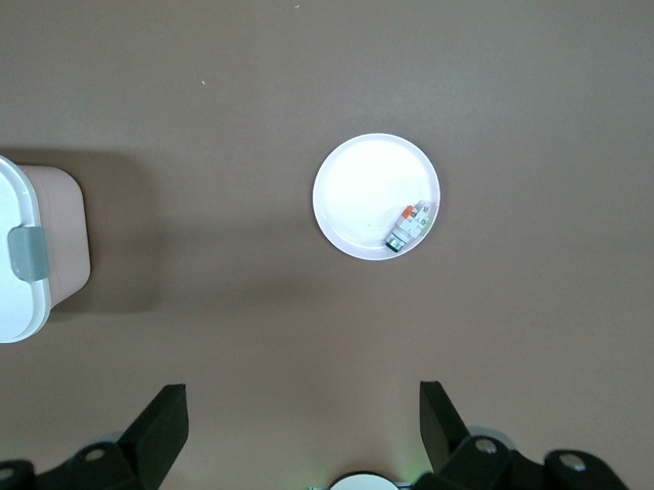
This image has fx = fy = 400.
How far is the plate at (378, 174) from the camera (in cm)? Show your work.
Physical size ≈ 18.4 cm
Edges: (313, 197), (439, 197)
Apparent size = 439 - 313 = 126 px
Depth = focal length * physical size / apparent size = 400 * 18.4 / 126 = 58.4 cm
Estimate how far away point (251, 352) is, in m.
0.65
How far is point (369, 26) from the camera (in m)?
0.54
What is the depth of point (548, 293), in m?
0.62
